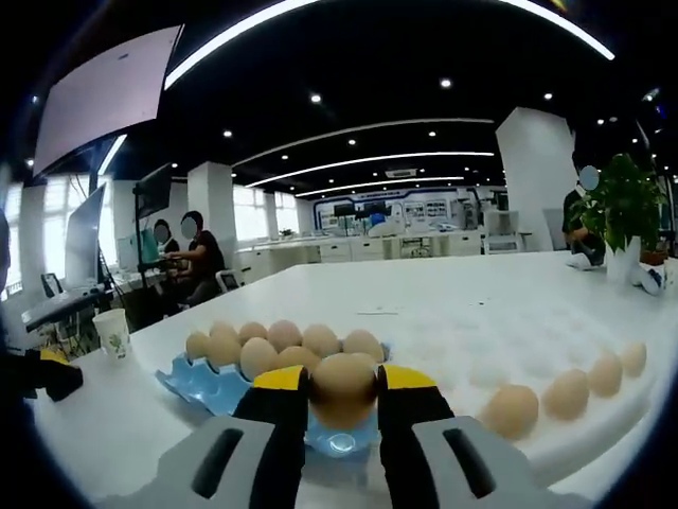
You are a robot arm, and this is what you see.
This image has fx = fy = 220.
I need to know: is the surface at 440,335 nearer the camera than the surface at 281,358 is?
no

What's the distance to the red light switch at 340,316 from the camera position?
I can't see the red light switch here.

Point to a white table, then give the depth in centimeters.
477,308, 34.9 cm

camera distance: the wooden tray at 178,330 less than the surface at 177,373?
I don't see any wooden tray in this image.

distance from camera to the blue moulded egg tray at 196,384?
It's 16.9 cm away.

